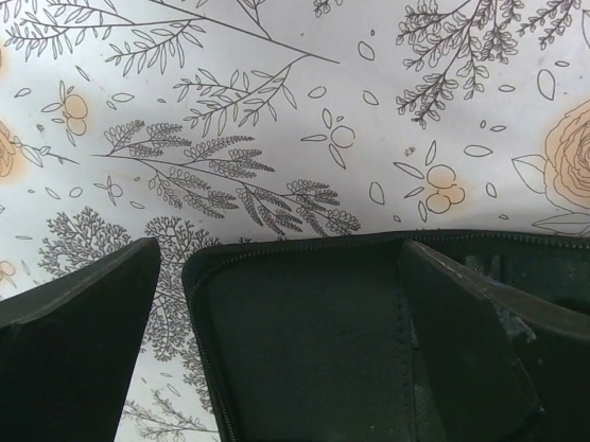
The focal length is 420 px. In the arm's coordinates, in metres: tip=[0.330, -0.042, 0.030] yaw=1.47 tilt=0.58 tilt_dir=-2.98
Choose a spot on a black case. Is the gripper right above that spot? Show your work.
Black case: pixel (316, 358)
Spot straight below the gripper: (286, 237)
Offset right in the picture: about 0.014 m
Offset up in the picture: about -0.050 m
Picture right, in the arm's axes = (cos(yaw), sin(yaw)) = (cos(1.47), sin(1.47)) = (0.101, 0.995)
Picture up, in the arm's axes = (-sin(yaw), cos(yaw)) = (-0.995, 0.101)
Move = offset right * picture right + offset up * picture up = 0.014 * (0.101, 0.995) + (-0.050) * (-0.995, 0.101) = (0.051, 0.009) m
New position = tip + move = (0.330, -0.042) + (0.051, 0.009) = (0.381, -0.033) m
Distance to move = sqrt(0.051^2 + 0.009^2) = 0.052 m
Lined up (within 0.02 m)? 0.052 >= 0.02, so no
